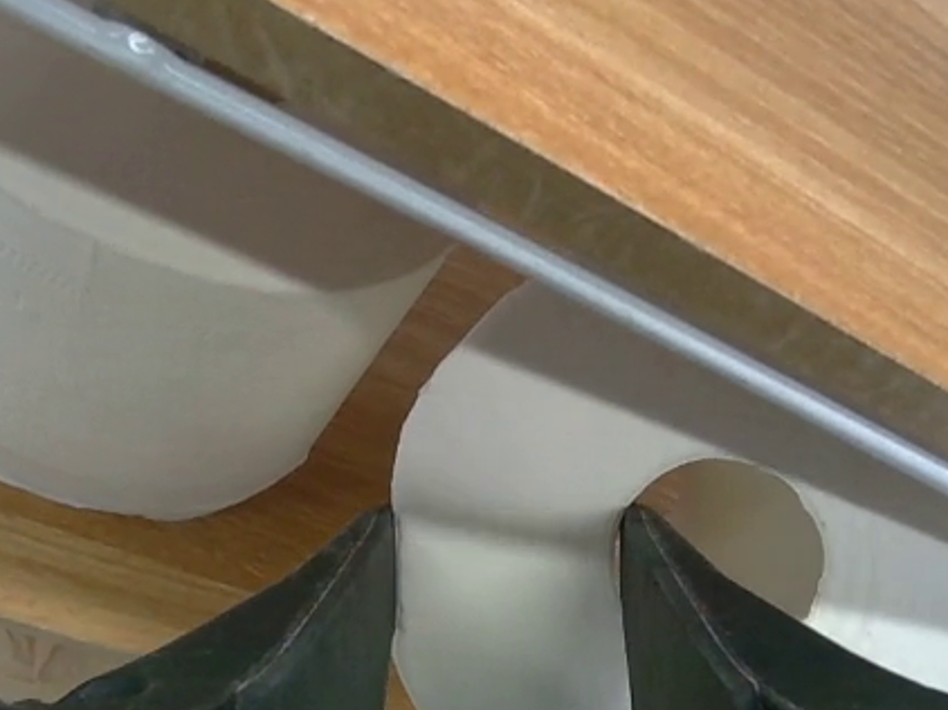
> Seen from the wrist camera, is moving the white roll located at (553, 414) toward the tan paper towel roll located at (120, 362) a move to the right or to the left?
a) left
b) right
a) left
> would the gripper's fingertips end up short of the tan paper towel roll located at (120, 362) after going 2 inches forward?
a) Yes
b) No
b) No
